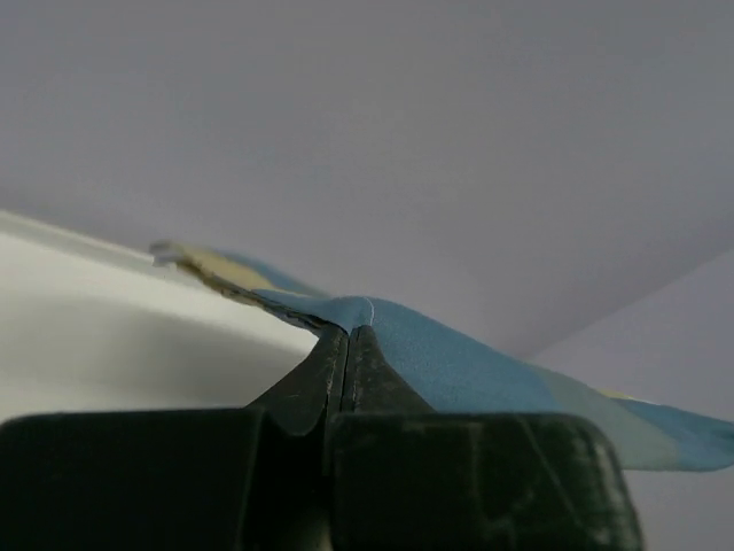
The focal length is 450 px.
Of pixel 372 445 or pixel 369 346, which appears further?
pixel 369 346

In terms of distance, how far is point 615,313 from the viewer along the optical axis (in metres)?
0.87

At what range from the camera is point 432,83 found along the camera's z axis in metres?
0.44

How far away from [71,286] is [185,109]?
9.88 inches

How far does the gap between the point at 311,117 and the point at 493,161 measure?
22.2cm

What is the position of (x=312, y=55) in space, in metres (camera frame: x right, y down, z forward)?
(-0.053, -0.205, 0.405)

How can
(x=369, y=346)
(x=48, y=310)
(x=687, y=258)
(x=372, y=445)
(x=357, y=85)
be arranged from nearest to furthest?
(x=372, y=445) → (x=369, y=346) → (x=357, y=85) → (x=48, y=310) → (x=687, y=258)

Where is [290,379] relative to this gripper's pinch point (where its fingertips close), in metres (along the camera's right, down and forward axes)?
(-0.011, 0.005, -0.053)

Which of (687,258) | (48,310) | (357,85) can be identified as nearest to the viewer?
(357,85)

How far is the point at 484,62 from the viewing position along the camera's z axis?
431mm

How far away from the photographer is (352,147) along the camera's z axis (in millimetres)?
489

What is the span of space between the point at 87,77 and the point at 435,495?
0.48m

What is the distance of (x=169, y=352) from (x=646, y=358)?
0.81 metres

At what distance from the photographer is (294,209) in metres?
0.55

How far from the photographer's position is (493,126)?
0.49m

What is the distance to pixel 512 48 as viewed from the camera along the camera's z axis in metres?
0.42

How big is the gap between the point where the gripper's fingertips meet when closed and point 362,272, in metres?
0.51

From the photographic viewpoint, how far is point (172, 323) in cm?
56.7

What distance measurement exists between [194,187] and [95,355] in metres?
0.21

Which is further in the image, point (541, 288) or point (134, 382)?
point (541, 288)

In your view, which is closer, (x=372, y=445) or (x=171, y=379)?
(x=372, y=445)

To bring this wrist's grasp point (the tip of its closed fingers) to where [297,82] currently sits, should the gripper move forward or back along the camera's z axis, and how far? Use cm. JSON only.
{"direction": "forward", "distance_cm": 27.3}

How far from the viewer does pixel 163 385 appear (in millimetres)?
510

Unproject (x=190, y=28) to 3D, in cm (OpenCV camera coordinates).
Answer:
(-15.1, -21.3, 37.4)

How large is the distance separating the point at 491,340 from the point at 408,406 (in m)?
0.83

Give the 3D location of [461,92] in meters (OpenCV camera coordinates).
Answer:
(0.093, -0.193, 0.454)

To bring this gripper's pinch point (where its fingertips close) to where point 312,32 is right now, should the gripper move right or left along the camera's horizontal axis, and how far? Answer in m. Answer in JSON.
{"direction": "left", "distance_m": 0.045}
